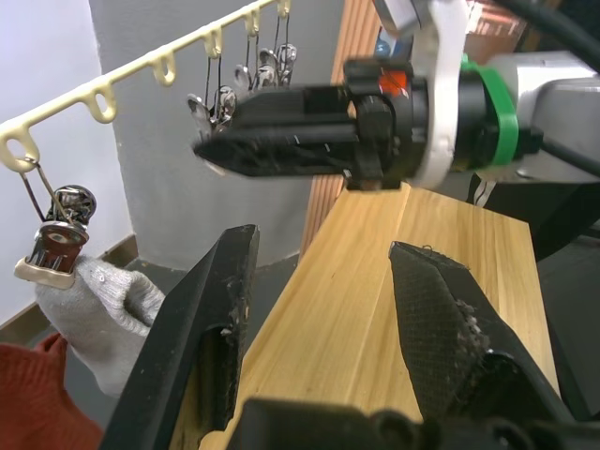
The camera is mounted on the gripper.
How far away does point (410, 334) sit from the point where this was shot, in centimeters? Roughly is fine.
Approx. 9 cm

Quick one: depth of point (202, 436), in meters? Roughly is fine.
Approx. 0.07 m

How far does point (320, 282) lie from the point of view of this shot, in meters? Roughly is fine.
Approx. 0.40 m

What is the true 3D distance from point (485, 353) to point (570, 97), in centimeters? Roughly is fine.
Approx. 15 cm

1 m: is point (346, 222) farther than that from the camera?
No

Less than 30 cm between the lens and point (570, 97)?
Yes

